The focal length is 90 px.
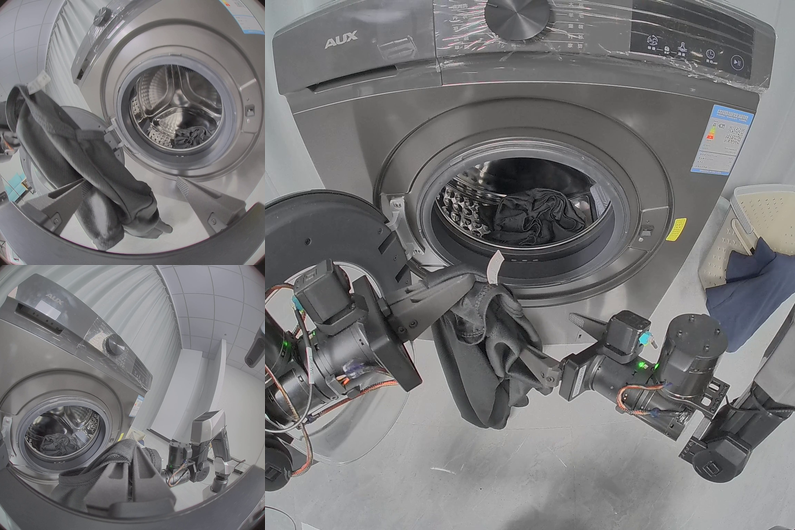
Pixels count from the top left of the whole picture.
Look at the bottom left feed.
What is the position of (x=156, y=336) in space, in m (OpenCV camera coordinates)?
(0.404, -1.005, 1.279)

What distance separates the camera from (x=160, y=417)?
2.44 meters

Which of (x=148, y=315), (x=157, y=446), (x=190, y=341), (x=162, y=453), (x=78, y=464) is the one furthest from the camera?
(x=190, y=341)

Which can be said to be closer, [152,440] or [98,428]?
[98,428]

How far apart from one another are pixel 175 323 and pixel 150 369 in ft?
5.23

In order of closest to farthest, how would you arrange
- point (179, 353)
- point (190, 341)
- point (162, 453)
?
1. point (162, 453)
2. point (190, 341)
3. point (179, 353)

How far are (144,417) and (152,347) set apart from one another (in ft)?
4.50

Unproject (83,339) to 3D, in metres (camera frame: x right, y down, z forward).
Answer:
(-0.104, -0.125, 0.156)

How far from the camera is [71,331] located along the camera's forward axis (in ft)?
0.42

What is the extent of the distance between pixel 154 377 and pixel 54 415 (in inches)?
62.94

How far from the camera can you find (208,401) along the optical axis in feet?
6.99

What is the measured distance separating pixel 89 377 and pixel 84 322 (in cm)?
13.5

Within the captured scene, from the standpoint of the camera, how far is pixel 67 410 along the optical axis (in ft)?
1.47

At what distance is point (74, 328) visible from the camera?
0.13 meters

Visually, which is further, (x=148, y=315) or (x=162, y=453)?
(x=162, y=453)

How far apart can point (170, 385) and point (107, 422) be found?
255.2cm

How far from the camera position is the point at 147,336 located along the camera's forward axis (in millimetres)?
1107

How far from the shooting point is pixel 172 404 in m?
2.39

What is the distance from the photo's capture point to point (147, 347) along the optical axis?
118.4 cm

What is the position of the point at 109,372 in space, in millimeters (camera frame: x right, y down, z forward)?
(-66, -74, 248)

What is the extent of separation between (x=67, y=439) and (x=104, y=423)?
31.6 centimetres

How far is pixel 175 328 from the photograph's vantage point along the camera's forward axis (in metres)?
1.77

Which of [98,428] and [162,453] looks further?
[162,453]
